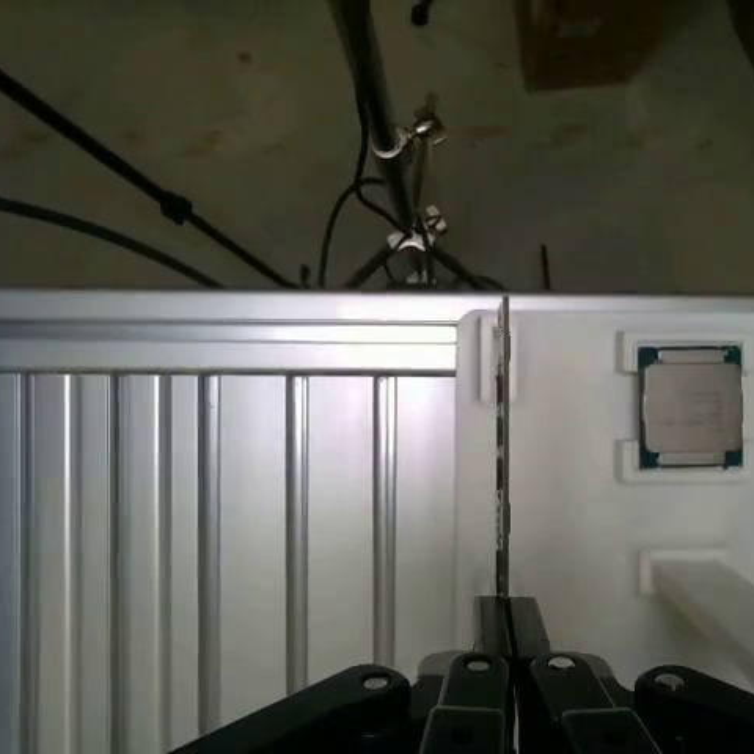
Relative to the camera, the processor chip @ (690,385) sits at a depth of 0.26 meters.
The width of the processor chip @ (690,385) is 0.04 meters.
